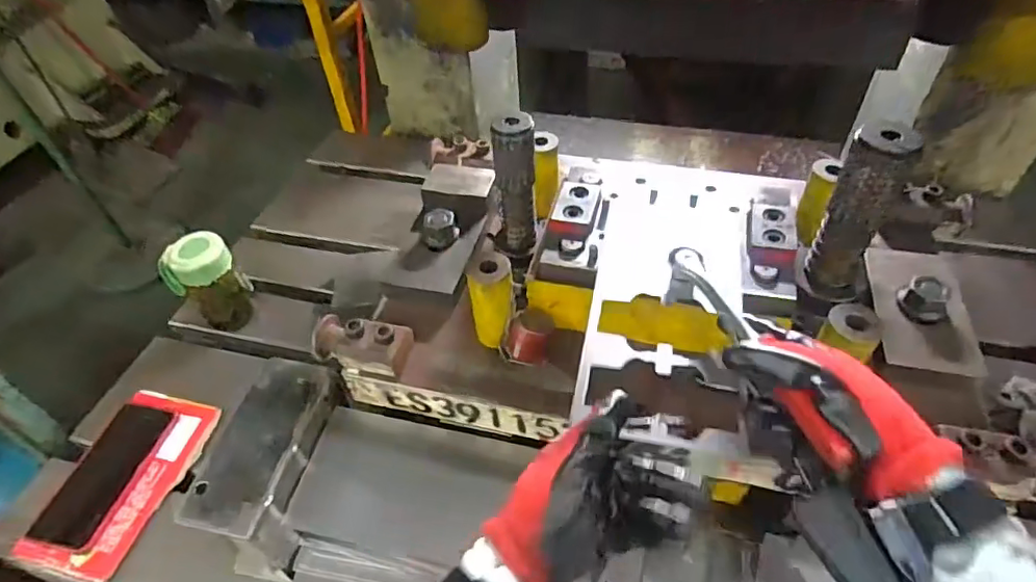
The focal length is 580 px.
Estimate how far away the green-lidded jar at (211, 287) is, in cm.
76.5
